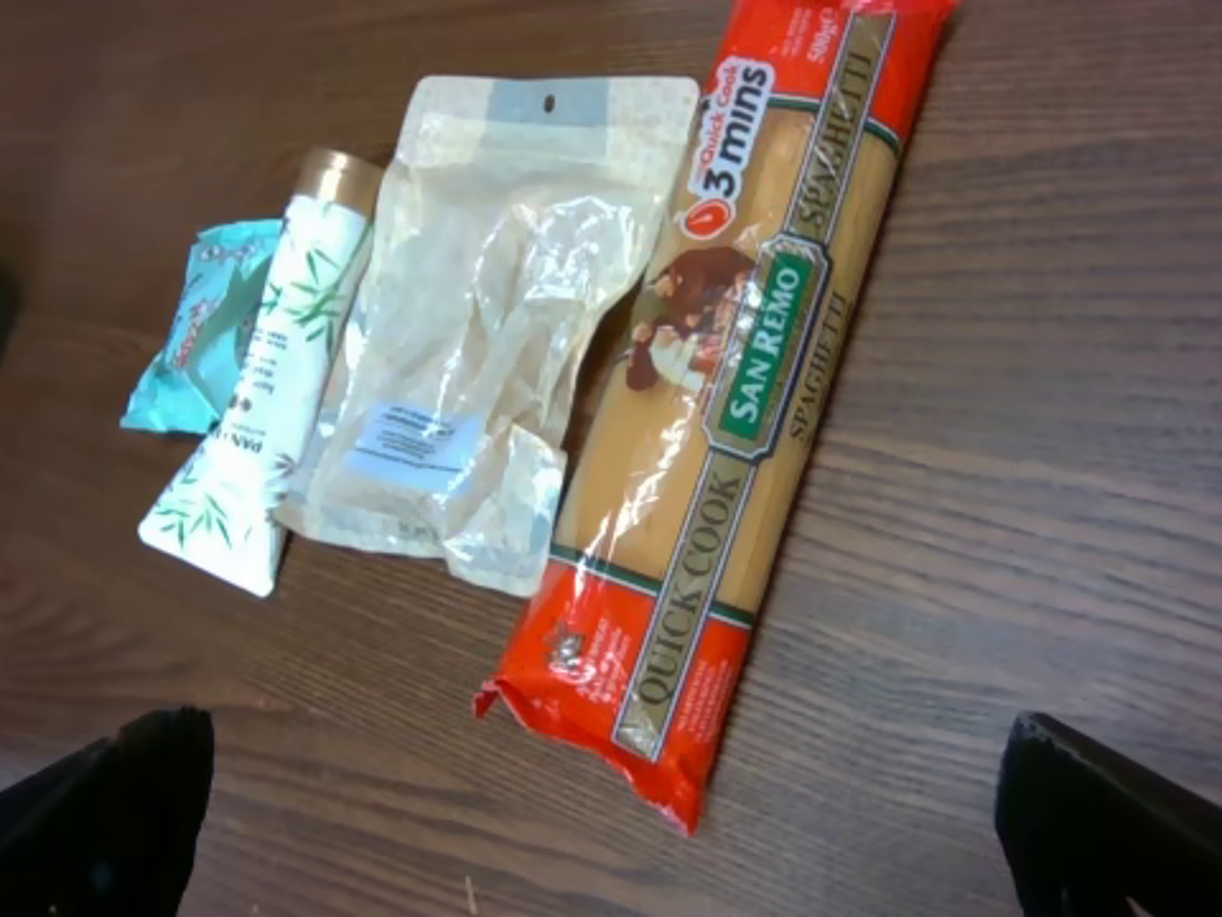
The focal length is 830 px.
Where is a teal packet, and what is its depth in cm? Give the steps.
Pixel: (184, 390)
Opposite edges: (167, 430), (251, 223)
Size in pixels = √((251 - 167)² + (430 - 223)²) = 223 px
True size ≈ 12.1 cm
Distance from the camera = focal length × true size / size in pixels = 830 × 12.1 / 223 = 45.0 cm
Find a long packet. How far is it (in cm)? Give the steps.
Pixel: (619, 671)
Opposite edges: (622, 354), (819, 416)
Size in pixels = √((819 - 622)² + (416 - 354)²) = 207 px
True size ≈ 7.2 cm
Distance from the camera = focal length × true size / size in pixels = 830 × 7.2 / 207 = 28.9 cm
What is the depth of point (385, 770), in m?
0.339
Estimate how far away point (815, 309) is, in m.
0.285
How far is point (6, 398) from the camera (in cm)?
54.9
